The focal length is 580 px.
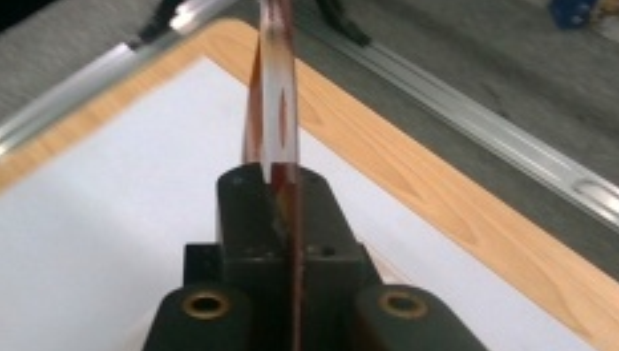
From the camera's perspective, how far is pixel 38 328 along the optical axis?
33.1cm

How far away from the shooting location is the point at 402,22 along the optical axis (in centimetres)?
149.6

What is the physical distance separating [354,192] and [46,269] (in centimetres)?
21.2

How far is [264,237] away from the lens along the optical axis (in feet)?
0.287

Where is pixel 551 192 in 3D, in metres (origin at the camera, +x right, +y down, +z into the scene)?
(0.474, 0.035, 1.244)

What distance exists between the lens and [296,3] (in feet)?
4.988

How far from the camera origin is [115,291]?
0.349 meters

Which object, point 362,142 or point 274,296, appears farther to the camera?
point 362,142

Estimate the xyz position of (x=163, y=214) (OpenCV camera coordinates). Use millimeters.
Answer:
(-100, 26, 385)

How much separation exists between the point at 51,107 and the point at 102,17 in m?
0.317

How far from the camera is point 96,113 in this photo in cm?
44.4

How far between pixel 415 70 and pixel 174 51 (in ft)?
3.224

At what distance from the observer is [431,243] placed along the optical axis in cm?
39.2

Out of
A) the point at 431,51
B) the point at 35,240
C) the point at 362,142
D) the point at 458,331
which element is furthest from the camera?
the point at 431,51

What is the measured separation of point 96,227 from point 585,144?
1.186 metres

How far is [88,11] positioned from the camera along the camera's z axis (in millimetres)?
1430

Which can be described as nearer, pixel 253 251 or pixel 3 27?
pixel 253 251
